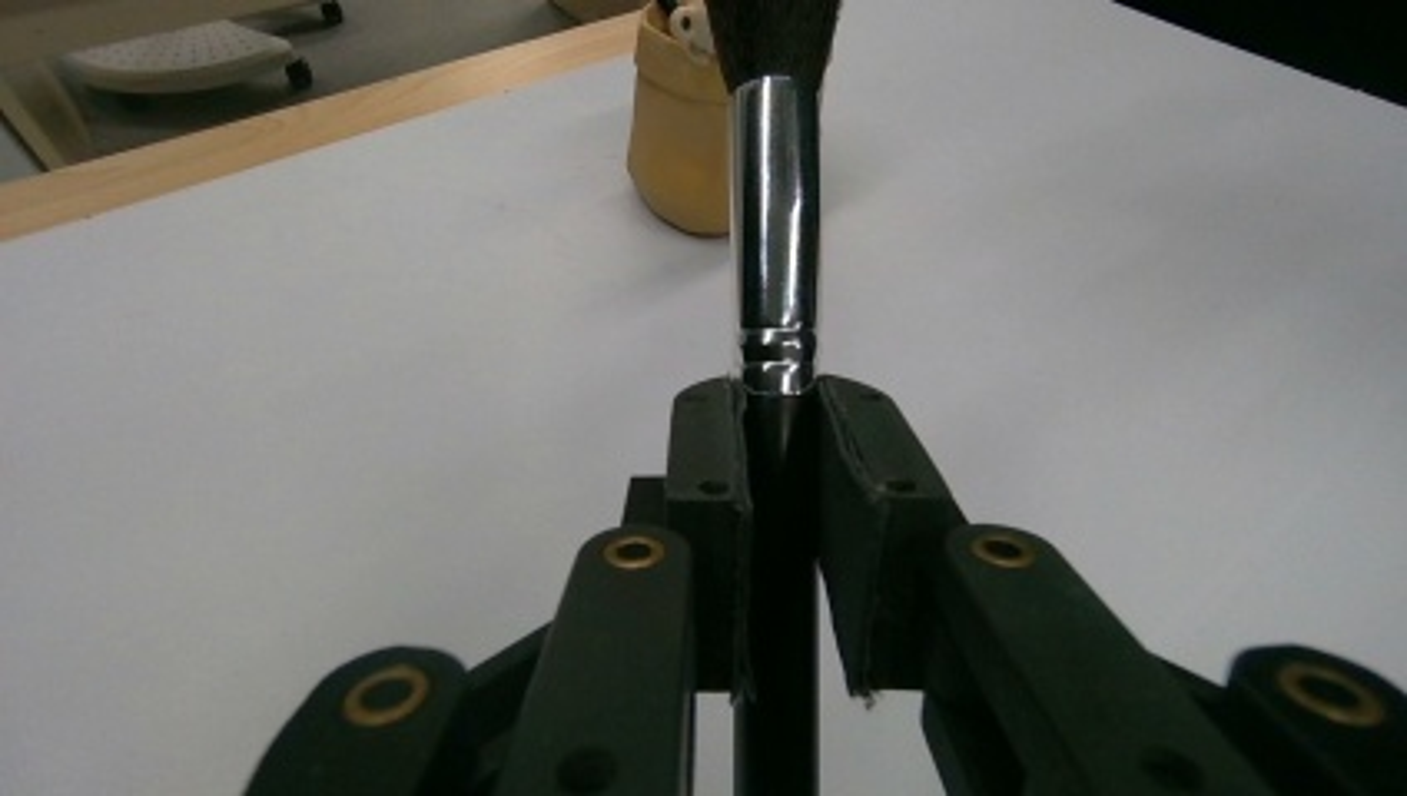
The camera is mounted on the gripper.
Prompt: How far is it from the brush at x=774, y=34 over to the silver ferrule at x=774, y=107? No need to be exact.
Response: 1cm

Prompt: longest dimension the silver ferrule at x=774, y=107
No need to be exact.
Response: 4cm

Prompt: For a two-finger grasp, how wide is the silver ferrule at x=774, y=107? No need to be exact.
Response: 1cm

